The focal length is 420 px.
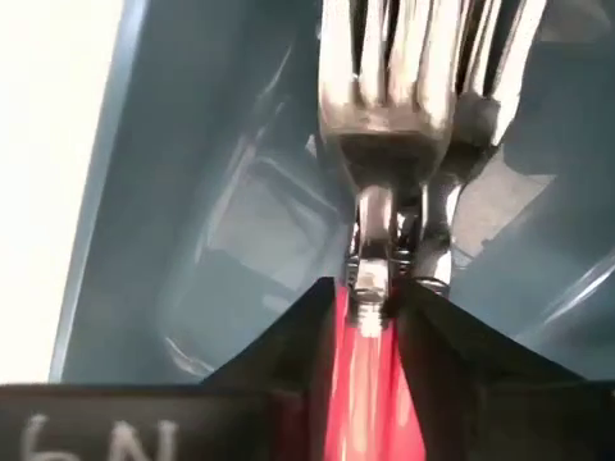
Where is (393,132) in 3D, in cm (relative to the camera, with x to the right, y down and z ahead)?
(1.9, -2.1, 8.8)

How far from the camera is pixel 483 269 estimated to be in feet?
0.403

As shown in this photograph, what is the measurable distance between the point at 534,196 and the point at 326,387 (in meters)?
0.077

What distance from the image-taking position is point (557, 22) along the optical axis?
0.290 ft

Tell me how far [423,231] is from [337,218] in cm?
3.2

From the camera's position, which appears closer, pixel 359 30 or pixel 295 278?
pixel 359 30

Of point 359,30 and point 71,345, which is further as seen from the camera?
point 71,345

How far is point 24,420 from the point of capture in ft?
0.121

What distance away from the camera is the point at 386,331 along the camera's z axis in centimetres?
9.9

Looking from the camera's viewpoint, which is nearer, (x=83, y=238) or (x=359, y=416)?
(x=359, y=416)

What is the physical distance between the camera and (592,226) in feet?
0.355

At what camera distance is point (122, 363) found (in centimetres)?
19.0

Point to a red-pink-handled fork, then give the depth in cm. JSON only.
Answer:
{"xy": [378, 192], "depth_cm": 9.4}

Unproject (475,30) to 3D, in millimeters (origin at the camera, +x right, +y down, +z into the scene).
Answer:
(35, -42, 83)

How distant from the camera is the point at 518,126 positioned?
0.100m

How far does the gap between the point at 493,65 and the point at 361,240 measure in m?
0.047

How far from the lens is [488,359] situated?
65mm

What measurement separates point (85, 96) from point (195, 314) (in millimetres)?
83
